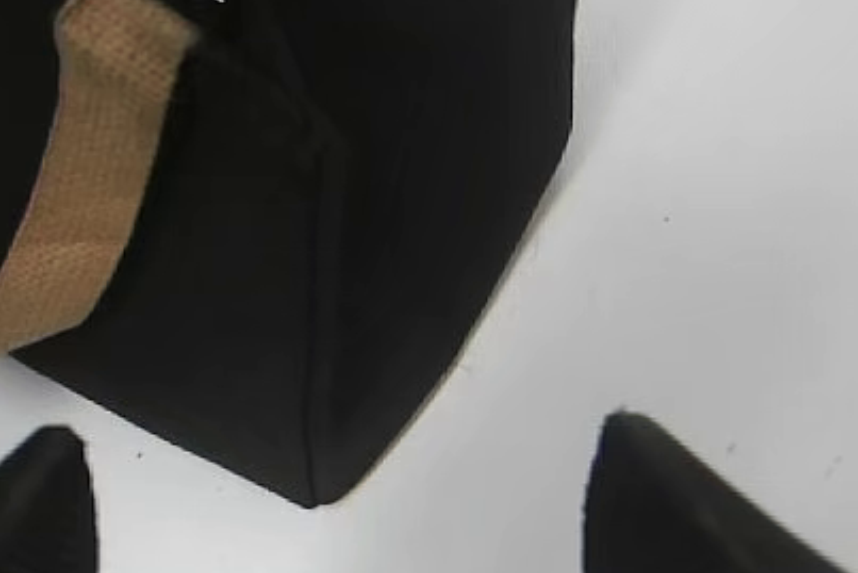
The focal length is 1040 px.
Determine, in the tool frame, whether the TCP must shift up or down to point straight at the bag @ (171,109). Up.
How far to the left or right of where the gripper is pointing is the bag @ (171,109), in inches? 1.2 in left.
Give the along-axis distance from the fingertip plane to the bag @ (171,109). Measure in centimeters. Approximately 9.2 cm.
